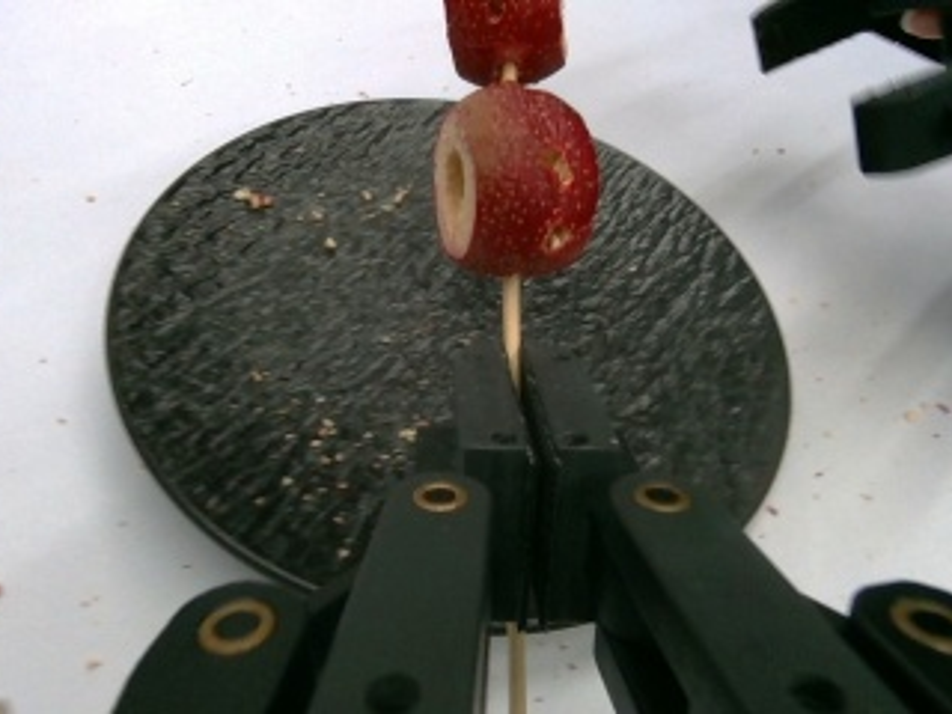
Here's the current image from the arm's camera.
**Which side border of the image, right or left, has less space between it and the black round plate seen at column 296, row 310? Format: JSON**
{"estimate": "left"}

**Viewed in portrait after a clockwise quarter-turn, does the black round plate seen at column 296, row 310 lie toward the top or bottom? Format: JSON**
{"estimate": "top"}

